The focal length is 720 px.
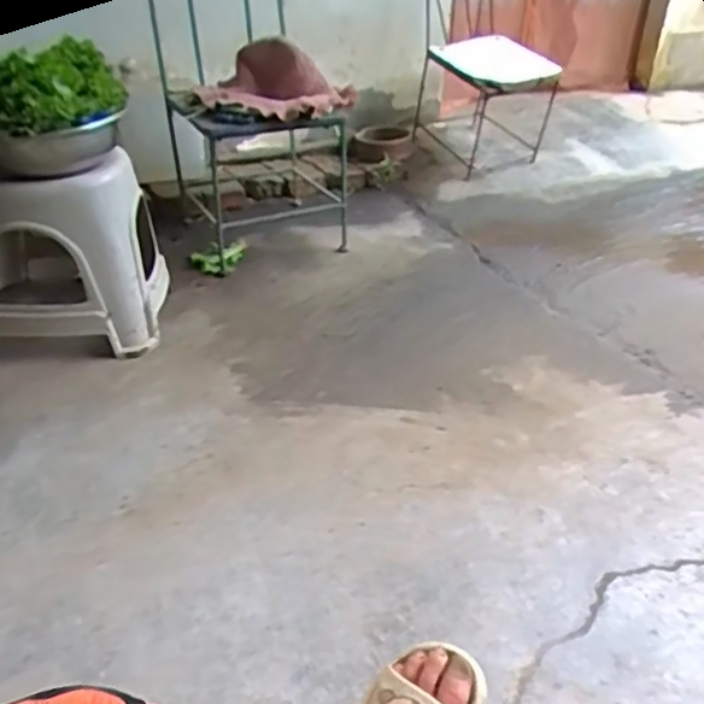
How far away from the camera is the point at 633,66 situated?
7.850ft

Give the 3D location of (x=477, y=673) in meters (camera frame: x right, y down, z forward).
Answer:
(0.113, 0.289, 0.649)

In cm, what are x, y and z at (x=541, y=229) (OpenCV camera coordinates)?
(45.6, -29.4, 172.9)

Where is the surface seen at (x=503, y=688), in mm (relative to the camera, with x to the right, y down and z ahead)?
(165, 367, 786)

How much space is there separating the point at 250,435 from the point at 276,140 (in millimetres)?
967

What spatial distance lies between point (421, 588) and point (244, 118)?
90.6cm

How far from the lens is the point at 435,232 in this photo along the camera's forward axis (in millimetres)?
1702

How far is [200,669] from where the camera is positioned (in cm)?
77.5

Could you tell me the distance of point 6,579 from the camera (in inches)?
34.51

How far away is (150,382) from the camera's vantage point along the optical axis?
1.204 meters

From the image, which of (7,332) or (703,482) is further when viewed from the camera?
(7,332)

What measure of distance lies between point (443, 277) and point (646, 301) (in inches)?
16.63

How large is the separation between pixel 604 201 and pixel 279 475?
49.82 inches

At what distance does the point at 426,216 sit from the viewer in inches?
68.86

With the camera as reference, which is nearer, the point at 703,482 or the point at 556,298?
the point at 703,482

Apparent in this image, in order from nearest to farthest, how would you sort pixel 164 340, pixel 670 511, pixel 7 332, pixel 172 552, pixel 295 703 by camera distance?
pixel 295 703
pixel 172 552
pixel 670 511
pixel 7 332
pixel 164 340

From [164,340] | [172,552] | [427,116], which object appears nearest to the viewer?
[172,552]

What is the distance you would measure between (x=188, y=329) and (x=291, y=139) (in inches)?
26.48

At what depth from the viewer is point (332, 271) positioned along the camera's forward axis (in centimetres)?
151.1

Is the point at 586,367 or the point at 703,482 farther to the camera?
the point at 586,367

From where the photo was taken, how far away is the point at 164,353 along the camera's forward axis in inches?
50.35

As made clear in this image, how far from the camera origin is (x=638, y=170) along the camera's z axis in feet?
6.724

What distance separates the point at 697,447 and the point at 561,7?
1704mm
